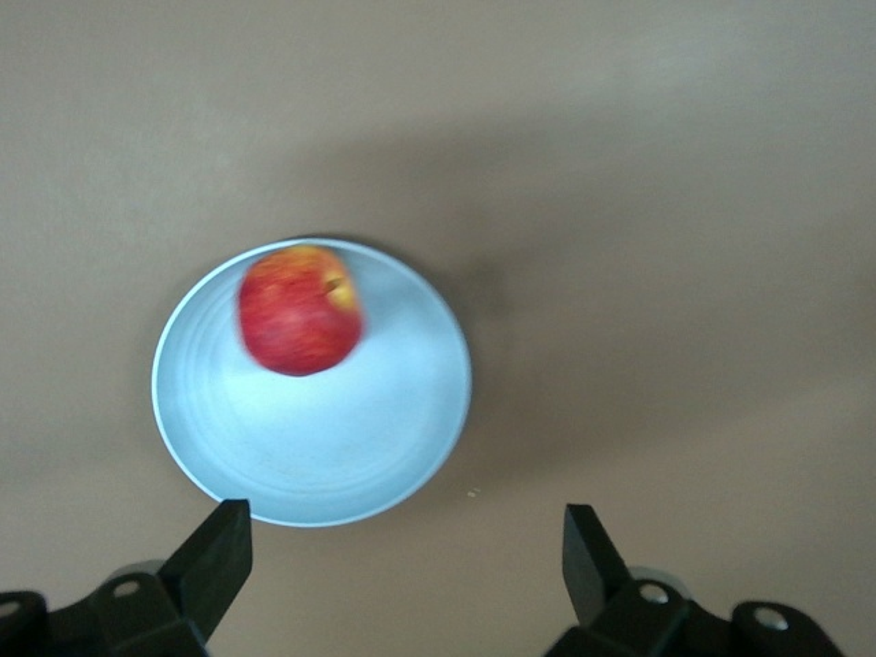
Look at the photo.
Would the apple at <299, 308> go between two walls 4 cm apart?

no

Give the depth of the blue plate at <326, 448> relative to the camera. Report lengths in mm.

369 mm

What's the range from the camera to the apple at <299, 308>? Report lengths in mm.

282 mm

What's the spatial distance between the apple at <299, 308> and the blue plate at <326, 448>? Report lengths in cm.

12.7 cm

